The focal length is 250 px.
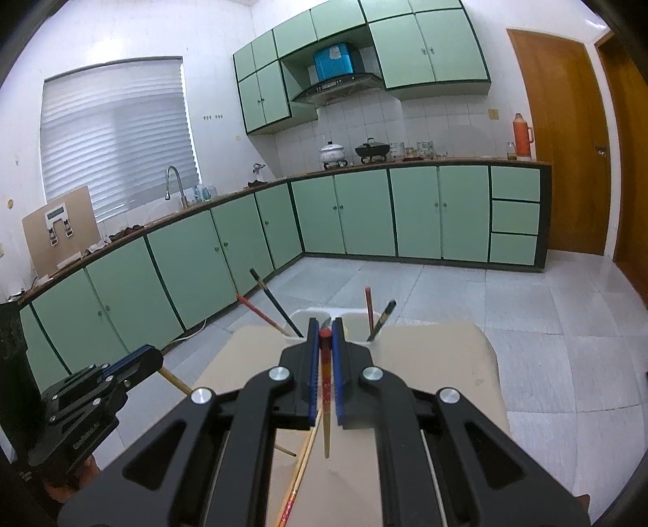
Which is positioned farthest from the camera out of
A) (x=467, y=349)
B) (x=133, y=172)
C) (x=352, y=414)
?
(x=133, y=172)

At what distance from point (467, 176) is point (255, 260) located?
167.0cm

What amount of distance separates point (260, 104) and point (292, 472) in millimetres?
2662

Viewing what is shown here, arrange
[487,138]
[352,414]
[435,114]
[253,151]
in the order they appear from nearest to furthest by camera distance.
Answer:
[352,414] < [487,138] < [435,114] < [253,151]

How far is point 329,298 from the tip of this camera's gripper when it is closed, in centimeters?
153.1

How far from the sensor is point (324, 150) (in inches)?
81.00

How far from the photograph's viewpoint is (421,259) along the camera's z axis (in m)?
1.833

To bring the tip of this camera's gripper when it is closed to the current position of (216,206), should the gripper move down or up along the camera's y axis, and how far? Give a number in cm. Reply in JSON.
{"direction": "up", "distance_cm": 43.6}

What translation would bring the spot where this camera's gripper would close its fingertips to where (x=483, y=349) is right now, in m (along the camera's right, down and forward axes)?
(0.300, 0.124, 0.255)

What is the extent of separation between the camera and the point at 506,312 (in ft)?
3.623

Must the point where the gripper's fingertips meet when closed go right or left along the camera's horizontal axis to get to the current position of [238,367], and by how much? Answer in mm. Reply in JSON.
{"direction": "left", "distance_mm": 185}

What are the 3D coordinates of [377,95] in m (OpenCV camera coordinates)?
(0.479, -1.558, 1.869)

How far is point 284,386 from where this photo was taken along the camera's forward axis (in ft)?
0.246

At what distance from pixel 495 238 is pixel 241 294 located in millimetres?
1891

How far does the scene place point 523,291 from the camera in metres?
1.210

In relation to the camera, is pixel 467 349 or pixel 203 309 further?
pixel 203 309

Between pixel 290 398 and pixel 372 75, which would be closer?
pixel 290 398

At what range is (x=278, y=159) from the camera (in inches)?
107.14

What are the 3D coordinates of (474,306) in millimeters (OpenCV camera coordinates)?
(864, 239, 1236)

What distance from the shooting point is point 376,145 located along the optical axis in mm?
1819

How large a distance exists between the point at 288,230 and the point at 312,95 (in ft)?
4.082

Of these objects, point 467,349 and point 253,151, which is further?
point 253,151

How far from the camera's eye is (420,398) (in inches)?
2.80

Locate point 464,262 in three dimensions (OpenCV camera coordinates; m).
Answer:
(1.032, -0.023, 1.635)

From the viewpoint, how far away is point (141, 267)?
1.172 metres

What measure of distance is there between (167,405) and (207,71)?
2822mm

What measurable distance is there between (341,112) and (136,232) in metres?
2.071
